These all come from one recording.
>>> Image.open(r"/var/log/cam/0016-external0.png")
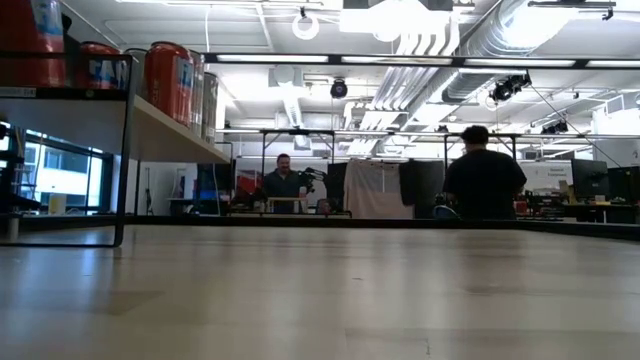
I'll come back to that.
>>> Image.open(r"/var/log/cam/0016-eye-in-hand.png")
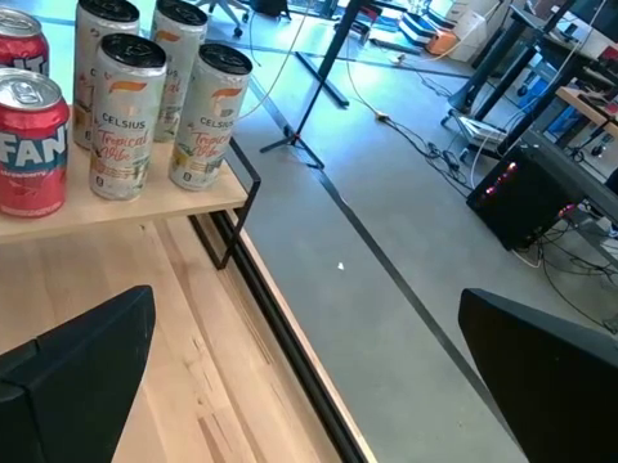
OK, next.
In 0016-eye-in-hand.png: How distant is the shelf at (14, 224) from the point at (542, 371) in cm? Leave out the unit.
41.5
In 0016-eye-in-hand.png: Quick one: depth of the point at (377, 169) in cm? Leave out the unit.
280.6
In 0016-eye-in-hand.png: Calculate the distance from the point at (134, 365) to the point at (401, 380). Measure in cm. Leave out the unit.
176.8
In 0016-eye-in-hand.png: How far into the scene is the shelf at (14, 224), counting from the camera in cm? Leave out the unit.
35.6
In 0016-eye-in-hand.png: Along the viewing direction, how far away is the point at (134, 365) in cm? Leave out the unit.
9.1
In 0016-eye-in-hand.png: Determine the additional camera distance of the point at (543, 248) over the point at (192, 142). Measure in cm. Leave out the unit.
252.2
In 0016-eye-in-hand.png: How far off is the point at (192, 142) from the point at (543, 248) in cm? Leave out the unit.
305.9
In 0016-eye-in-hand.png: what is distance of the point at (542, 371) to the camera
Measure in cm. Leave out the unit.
8.4
